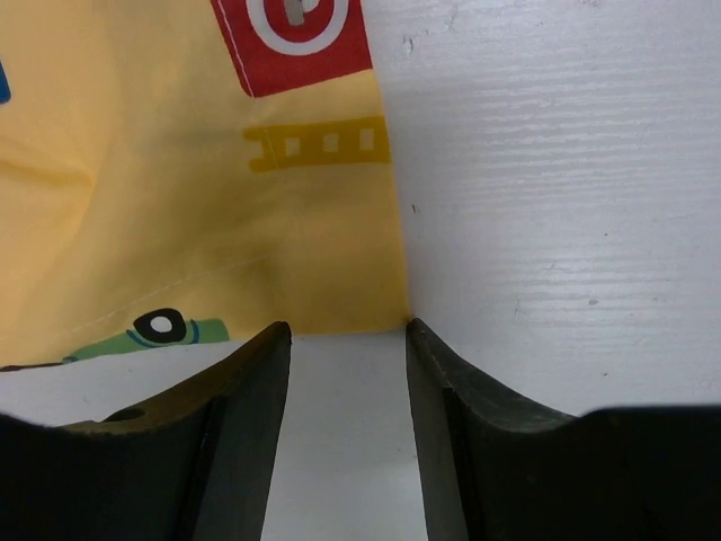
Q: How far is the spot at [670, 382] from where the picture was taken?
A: Depth: 0.148 meters.
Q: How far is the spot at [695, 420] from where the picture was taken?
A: Depth: 0.033 meters.
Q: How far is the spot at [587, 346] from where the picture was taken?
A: Depth: 0.145 meters.
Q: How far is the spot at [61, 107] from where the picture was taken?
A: Depth: 0.127 meters.
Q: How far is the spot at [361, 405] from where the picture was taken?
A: Depth: 0.166 meters.
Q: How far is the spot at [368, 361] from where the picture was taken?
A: Depth: 0.157 meters.
